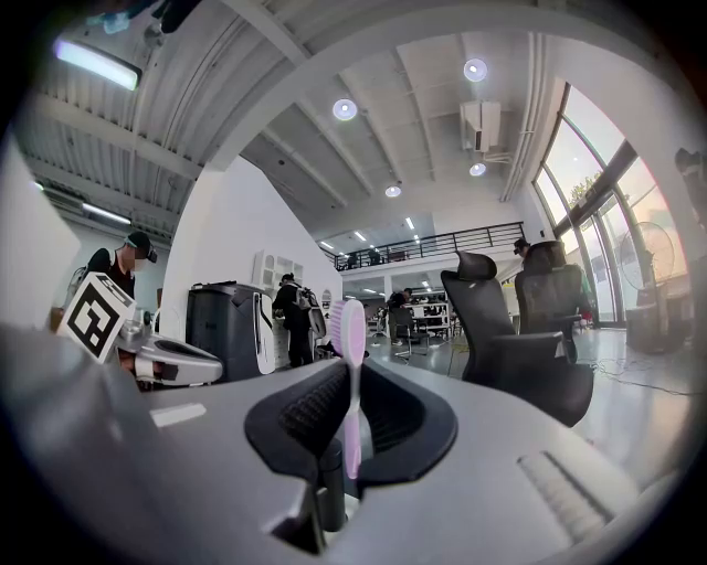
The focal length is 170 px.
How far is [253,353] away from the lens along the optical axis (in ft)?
4.011

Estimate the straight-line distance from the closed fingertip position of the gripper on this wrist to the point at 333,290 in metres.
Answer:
4.555

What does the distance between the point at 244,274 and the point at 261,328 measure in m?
1.499

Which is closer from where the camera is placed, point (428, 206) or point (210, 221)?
point (210, 221)

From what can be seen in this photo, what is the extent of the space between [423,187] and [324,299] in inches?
224.32

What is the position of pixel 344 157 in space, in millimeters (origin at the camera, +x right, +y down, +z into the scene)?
(-399, -4069, 4838)

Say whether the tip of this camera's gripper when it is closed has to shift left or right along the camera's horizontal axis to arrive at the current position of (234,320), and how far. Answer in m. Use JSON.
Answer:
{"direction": "left", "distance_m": 0.940}

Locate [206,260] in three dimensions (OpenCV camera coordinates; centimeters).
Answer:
(-203.3, -24.8, 181.3)

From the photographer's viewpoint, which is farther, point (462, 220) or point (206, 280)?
point (462, 220)

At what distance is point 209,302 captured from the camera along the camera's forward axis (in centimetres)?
107.3

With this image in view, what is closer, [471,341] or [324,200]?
[471,341]

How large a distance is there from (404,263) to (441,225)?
1995mm

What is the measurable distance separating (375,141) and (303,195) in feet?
11.235

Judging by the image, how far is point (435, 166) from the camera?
4868 millimetres

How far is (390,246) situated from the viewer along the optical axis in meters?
6.622

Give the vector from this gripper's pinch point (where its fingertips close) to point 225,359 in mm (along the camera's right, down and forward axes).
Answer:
(-963, 545, 885)

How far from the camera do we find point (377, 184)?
6.187 meters

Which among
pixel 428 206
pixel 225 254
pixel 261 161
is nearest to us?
pixel 225 254

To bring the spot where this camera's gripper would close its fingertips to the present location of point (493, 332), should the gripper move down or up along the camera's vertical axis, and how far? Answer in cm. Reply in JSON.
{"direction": "down", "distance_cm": 21.1}

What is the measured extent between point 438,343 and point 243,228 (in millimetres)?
5014

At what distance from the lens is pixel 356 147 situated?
467.6 centimetres

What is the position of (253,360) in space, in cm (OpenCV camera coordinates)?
(-86.8, 68.8, 120.6)

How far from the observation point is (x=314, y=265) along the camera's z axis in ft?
13.124

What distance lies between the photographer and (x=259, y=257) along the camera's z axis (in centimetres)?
259.3

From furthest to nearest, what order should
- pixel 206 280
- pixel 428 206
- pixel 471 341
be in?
pixel 428 206
pixel 206 280
pixel 471 341

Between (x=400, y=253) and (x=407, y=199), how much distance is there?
2245 millimetres

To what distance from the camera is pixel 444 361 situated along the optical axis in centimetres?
242.1
